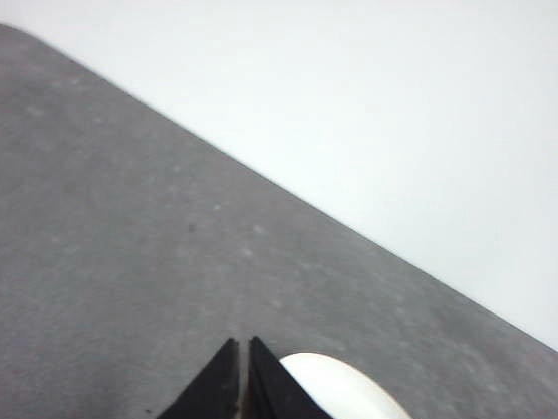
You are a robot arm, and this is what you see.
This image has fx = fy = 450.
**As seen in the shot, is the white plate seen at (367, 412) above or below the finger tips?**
Below.

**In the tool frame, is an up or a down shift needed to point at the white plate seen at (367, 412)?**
Down.

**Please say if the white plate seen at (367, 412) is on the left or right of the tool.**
Right.

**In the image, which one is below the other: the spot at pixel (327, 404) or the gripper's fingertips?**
The spot at pixel (327, 404).

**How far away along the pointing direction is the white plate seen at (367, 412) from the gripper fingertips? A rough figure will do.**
24 cm.

